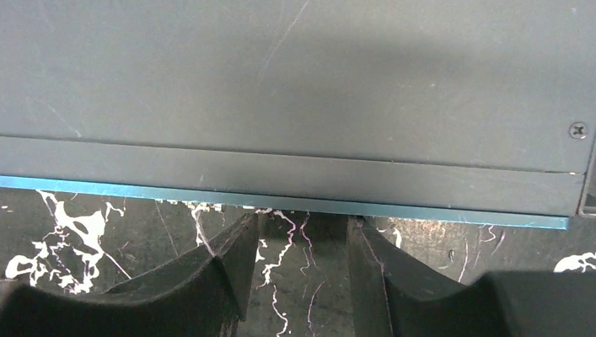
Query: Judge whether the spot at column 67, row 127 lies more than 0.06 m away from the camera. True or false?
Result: True.
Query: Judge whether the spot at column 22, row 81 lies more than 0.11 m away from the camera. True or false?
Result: True.
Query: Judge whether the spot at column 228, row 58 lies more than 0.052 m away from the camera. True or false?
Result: True.
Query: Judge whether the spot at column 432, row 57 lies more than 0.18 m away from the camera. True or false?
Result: False.
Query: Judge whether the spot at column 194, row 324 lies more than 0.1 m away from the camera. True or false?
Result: False.
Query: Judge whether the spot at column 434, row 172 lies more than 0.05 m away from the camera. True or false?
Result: True.
